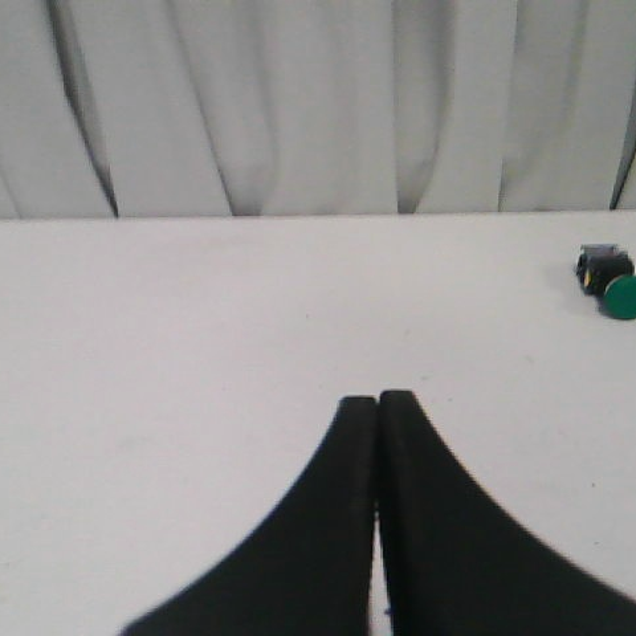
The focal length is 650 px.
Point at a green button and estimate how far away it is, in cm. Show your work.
Position in the image: (631, 294)
Opposite edges: (629, 276), (629, 318)
Span in the image = 318 - 276 = 42 px
Real span: about 3.3 cm
Depth = focal length * real span / span in the image = 650 * 3.3 / 42 = 51.1 cm
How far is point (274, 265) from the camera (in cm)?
58.8
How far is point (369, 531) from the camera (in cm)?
8.3
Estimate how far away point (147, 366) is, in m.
0.46
